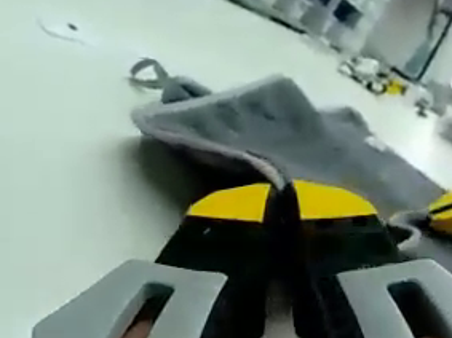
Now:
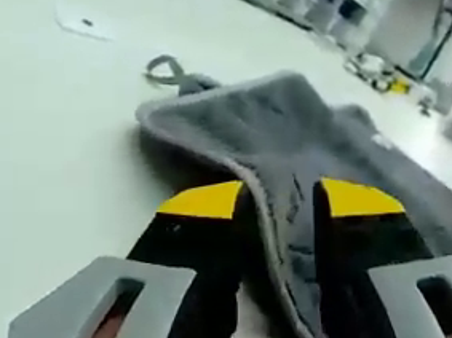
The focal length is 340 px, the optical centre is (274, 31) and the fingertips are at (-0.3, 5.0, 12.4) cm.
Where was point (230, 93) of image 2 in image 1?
[221, 100]
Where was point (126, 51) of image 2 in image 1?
[111, 57]
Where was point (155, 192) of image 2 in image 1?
[149, 201]
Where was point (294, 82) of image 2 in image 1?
[284, 86]
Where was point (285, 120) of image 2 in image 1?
[277, 125]
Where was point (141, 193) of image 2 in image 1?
[133, 203]
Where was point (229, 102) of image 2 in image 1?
[218, 111]
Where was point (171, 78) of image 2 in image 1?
[155, 82]
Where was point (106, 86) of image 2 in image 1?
[94, 93]
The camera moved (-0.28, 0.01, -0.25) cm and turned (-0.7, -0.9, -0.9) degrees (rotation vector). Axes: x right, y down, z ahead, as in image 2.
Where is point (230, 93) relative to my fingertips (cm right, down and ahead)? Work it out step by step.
Same point in image 1: (221, 100)
Lens distortion: small
With the camera's turn undone = (221, 100) rotated by (0.7, 0.9, 0.9) degrees = (226, 95)
Parallax in x = 226 - 230 = -4 px, too small to triangulate
Estimated depth ≈ 24.7 cm
Right of the camera = (x - centre x) · depth / focal length = (230 - 274) · 24.7 / 340 = -3.2 cm
Down from the camera = (y - centre y) · depth / focal length = (93 - 31) · 24.7 / 340 = 4.5 cm
From the fingertips = (right, down, depth) - fingertips = (-3.2, 4.5, 24.7) - (-0.3, 5.0, 12.4) = (-2.9, -0.5, 12.3) cm
Between the fingers? no
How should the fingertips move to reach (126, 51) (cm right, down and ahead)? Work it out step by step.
Same point in image 1: (111, 57)
Lens distortion: too large to triangulate
Estimated depth ≈ 27.8 cm
Right of the camera ≈ -12.9 cm
Down from the camera ≈ 1.8 cm
From the fingertips = (right, down, depth) - fingertips = (-12.9, 1.8, 27.8) - (-0.3, 5.0, 12.4) = (-12.6, -3.2, 15.4) cm
Between the fingers? no
